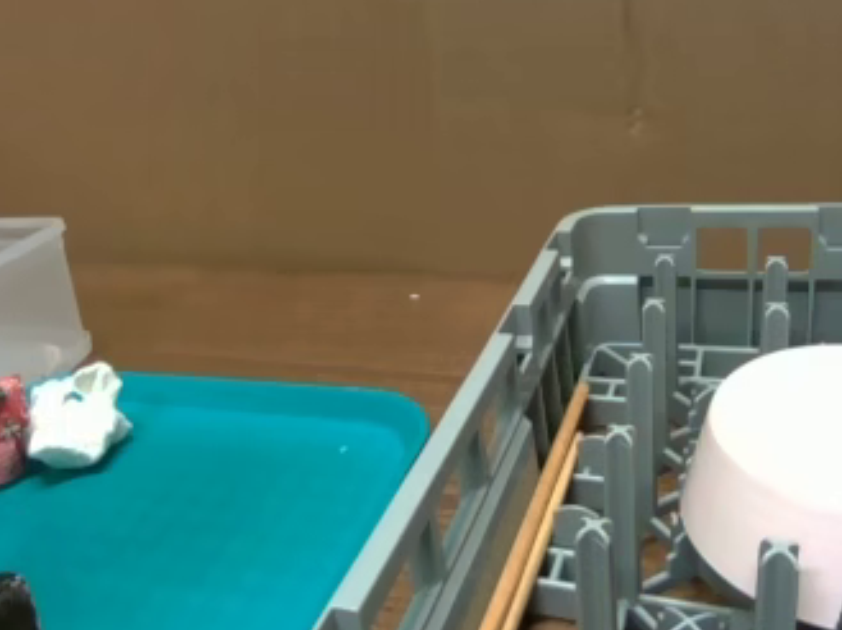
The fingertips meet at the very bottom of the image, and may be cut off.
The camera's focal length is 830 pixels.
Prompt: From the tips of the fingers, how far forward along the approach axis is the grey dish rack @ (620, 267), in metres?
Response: roughly 0.376 m

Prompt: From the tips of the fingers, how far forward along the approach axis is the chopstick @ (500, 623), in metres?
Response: roughly 0.154 m

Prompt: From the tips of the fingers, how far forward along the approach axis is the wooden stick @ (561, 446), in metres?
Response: roughly 0.263 m

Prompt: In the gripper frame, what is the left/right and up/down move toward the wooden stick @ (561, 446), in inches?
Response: 2.3 in right, then 5.9 in down

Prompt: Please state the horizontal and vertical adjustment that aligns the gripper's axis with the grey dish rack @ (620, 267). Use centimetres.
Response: 10.5 cm right, then 10.2 cm down

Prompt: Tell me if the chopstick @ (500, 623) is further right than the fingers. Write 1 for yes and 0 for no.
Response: 1

